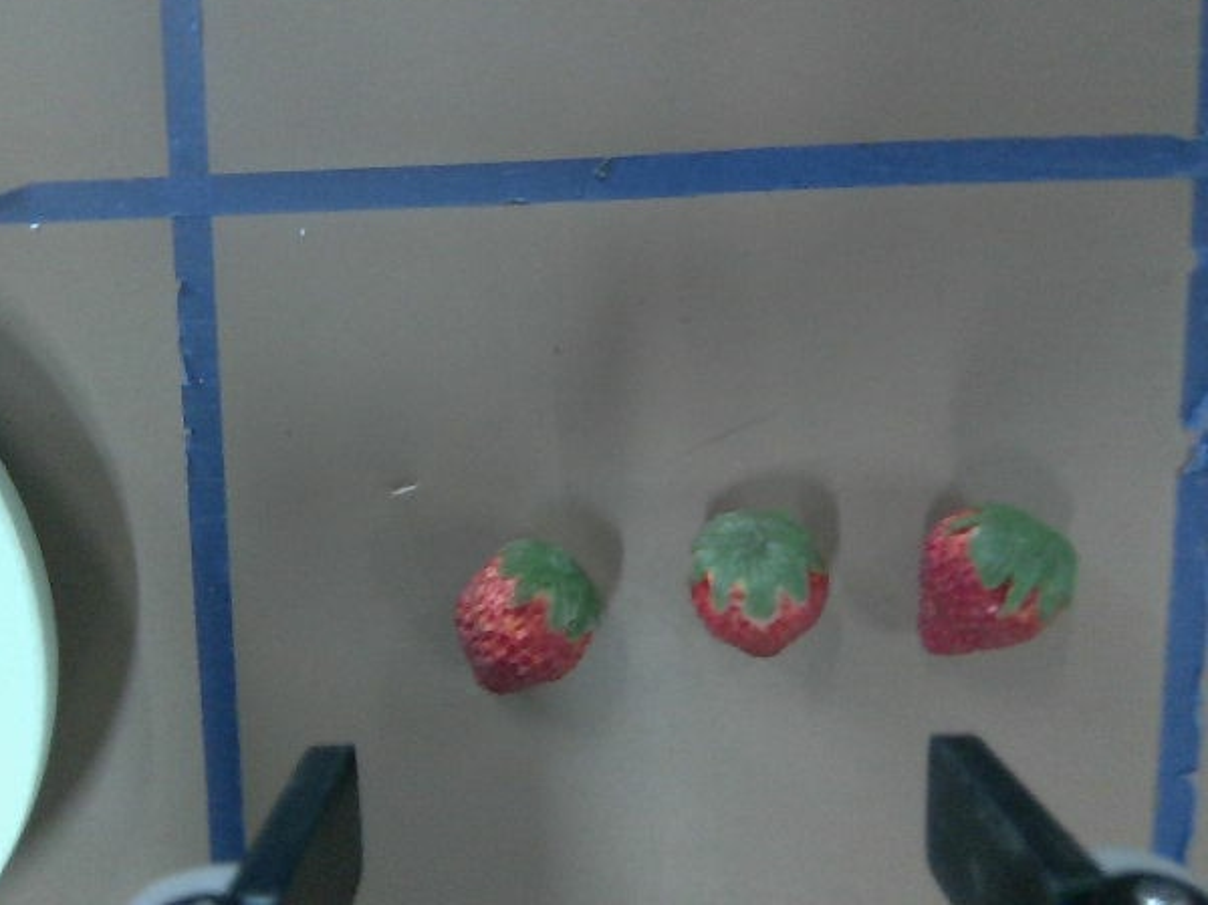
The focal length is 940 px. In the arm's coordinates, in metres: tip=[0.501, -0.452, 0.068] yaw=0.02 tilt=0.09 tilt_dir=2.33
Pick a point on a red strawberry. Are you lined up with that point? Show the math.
Red strawberry: pixel (999, 571)
Spot straight below the gripper: (636, 645)
Gap right in the picture ≈ 0.076 m
Gap up in the picture ≈ 0.023 m
Picture right, in the arm's axes = (cos(yaw), sin(yaw)) = (cos(0.02), sin(0.02)) = (1.000, 0.020)
Picture up, in the arm's axes = (-sin(yaw), cos(yaw)) = (-0.020, 1.000)
Move = gap right · picture right + gap up · picture up = 0.076 · (1.000, 0.020) + 0.023 · (-0.020, 1.000) = (0.076, 0.025) m
Target = tip + move = (0.501, -0.452) + (0.076, 0.025) = (0.577, -0.427) m
Length of the move = √(0.076² + 0.025²) = 0.080 m
Lined up (within 0.02 m)? 0.080 ≥ 0.02, so no
